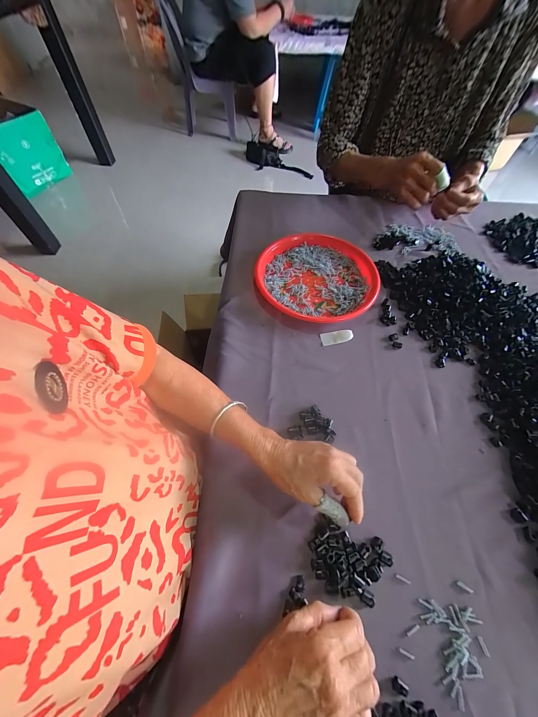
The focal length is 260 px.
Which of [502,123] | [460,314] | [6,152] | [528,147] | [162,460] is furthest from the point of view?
[528,147]

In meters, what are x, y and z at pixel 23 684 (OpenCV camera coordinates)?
(-0.121, 0.161, 0.127)

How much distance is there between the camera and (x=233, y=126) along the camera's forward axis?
200.4 cm

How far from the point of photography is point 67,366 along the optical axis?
20.5 centimetres

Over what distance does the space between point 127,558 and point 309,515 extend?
0.681 ft

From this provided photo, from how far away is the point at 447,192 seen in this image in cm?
47.5

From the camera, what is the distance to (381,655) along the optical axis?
26.6 cm

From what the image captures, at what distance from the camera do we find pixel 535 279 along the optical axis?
1.779ft

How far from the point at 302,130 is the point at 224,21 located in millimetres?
757

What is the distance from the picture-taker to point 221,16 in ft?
4.391

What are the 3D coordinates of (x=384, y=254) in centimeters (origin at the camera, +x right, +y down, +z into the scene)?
(25.8, -23.3, 57.3)

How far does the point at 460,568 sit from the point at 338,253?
1.795 feet

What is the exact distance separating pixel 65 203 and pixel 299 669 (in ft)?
7.385

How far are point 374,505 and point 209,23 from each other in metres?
2.192

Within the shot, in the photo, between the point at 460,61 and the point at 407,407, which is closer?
the point at 407,407

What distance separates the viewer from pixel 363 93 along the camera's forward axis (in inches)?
21.14

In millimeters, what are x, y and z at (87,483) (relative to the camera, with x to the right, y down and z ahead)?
(-127, 87, 178)

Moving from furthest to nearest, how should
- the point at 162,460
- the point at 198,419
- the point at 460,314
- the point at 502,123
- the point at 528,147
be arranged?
1. the point at 528,147
2. the point at 502,123
3. the point at 460,314
4. the point at 198,419
5. the point at 162,460

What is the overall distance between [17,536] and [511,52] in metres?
0.949

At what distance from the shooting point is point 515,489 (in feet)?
1.133

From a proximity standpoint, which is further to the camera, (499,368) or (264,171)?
(264,171)

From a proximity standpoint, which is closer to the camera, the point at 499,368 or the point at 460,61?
the point at 499,368

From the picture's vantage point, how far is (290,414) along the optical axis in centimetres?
39.4
